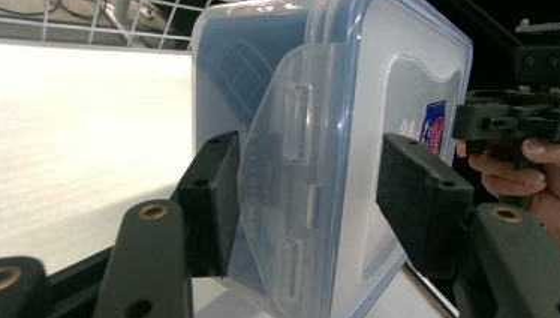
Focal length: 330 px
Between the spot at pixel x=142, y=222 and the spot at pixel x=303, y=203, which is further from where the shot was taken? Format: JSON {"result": "spot at pixel x=303, y=203"}
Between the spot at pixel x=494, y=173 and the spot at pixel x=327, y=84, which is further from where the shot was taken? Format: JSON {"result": "spot at pixel x=494, y=173"}
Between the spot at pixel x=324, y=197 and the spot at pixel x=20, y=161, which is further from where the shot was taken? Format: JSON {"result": "spot at pixel x=20, y=161"}
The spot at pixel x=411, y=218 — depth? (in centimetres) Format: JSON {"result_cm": 9.0}
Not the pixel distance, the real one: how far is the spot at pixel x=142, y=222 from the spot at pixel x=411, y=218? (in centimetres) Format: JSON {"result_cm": 6.9}
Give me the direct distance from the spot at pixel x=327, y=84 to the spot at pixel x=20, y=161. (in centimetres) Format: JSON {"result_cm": 35.7}
